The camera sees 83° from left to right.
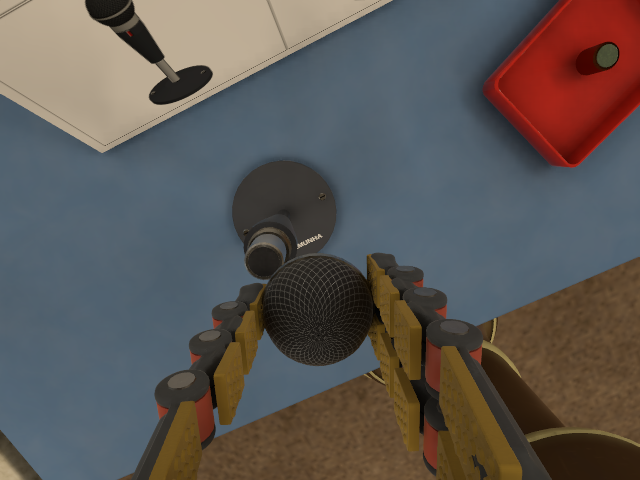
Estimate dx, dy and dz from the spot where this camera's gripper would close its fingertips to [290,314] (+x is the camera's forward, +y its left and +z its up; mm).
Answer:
(-17, 11, 4)

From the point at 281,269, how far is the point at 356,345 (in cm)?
4.7

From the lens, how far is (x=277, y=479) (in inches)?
57.46

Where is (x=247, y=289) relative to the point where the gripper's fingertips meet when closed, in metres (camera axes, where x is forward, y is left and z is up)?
(0.008, 0.034, 0.011)

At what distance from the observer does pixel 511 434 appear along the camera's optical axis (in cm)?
6.4

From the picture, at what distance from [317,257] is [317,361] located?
0.148 feet

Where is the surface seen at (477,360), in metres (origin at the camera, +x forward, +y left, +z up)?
(0.096, -0.042, -0.032)

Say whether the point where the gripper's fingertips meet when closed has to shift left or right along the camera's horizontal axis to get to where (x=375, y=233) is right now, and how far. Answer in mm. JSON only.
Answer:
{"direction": "right", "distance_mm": 62}

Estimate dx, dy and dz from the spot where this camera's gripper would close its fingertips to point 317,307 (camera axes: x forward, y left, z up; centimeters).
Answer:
(-1.9, 0.0, 0.7)

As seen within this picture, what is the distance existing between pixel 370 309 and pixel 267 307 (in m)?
0.046

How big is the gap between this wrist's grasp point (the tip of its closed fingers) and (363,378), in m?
1.295

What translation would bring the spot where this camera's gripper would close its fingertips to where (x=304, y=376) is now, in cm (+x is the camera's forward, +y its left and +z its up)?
(27.0, 1.8, -13.1)

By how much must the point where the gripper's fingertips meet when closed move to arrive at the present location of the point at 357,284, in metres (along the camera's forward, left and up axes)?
(-0.008, -0.017, 0.015)

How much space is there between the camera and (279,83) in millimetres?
354

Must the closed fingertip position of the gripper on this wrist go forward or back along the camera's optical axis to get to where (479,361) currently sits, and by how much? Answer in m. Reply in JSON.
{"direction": "back", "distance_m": 0.068}

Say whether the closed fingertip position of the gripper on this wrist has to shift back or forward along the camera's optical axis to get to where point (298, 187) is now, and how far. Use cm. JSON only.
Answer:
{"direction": "forward", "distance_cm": 20.0}

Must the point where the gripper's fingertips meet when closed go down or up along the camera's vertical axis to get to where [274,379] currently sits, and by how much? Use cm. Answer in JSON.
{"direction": "down", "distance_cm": 13.4}

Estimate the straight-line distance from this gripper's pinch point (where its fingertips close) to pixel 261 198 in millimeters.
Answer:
223

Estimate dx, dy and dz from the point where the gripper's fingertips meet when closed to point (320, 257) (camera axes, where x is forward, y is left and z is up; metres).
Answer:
(-0.002, -0.001, 0.026)

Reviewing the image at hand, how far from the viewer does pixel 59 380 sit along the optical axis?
1.408 ft
